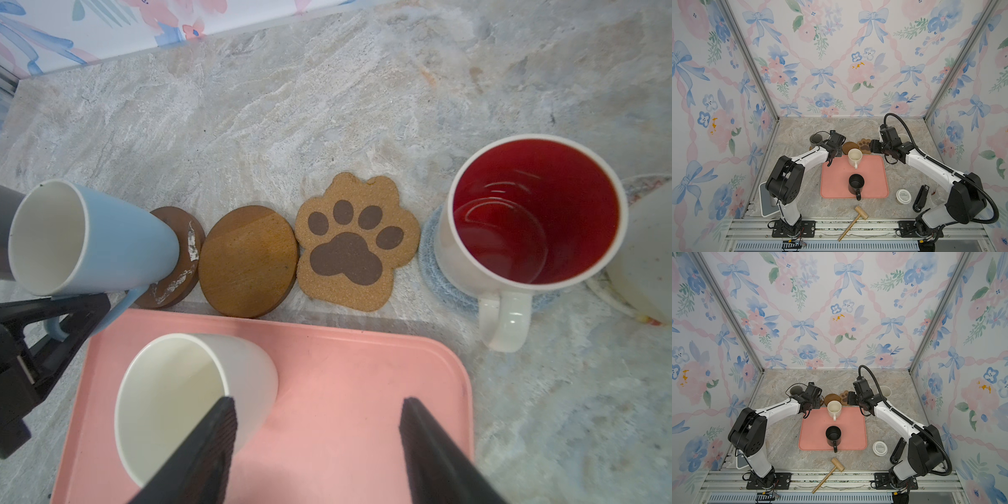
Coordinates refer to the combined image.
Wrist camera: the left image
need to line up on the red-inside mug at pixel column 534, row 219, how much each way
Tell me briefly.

Roughly 16.8cm right and 1.1cm up.

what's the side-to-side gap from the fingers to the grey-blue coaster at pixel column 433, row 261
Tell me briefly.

Roughly 10.0cm right for the grey-blue coaster at pixel column 433, row 261.

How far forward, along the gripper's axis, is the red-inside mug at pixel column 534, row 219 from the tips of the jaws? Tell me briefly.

About 14.0cm along the axis.

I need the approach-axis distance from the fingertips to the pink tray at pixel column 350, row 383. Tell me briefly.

10.4cm in the pointing direction.

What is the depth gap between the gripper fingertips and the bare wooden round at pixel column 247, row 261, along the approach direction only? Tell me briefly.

Something like 18.7cm.

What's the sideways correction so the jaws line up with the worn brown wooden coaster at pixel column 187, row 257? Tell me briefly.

Roughly 13.6cm left.

